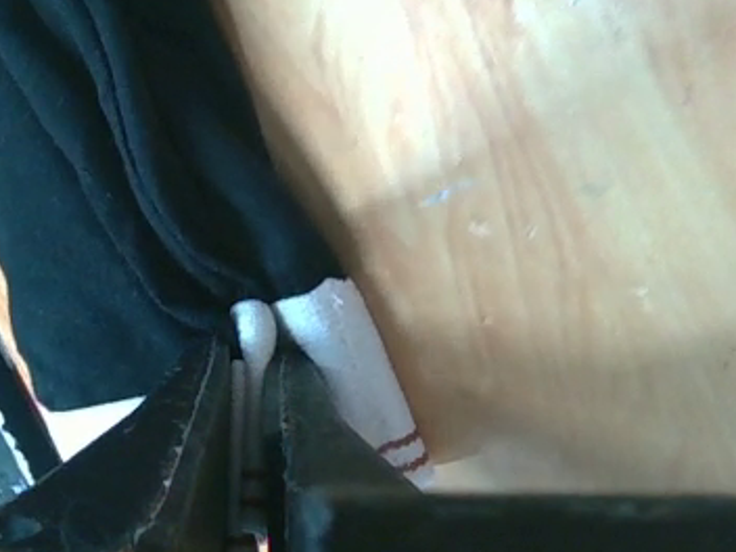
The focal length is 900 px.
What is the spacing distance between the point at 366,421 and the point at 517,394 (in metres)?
0.02

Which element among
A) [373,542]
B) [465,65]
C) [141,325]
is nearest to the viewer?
[373,542]

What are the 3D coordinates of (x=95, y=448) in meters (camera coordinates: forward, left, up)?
(0.094, 0.029, -0.018)

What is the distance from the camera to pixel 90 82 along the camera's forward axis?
14.9cm

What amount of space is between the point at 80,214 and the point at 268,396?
0.221 feet

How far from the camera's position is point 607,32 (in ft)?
0.33

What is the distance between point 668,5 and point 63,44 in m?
0.10

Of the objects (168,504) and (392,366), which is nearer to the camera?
(168,504)

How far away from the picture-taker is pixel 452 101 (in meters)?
0.12

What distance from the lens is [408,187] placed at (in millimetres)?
127

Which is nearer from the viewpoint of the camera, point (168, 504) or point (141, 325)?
point (168, 504)

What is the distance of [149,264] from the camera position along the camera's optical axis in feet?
0.49

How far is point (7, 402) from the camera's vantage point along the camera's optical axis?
11.13 inches

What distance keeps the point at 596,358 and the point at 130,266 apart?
0.259 feet

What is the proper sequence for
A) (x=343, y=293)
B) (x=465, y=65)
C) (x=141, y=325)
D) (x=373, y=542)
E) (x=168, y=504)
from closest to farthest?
(x=373, y=542) → (x=168, y=504) → (x=465, y=65) → (x=343, y=293) → (x=141, y=325)

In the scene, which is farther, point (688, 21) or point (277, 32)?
point (277, 32)

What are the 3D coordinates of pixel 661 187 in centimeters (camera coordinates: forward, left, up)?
(10.2, -3.2, 1.0)

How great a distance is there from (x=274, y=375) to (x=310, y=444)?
0.03 metres

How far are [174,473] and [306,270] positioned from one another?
0.179 ft

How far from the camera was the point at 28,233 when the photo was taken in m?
0.17

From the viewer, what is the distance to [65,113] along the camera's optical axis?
0.489ft

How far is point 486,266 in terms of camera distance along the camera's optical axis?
0.406 feet

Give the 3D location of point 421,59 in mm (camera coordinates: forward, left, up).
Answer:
(117, -7, 28)
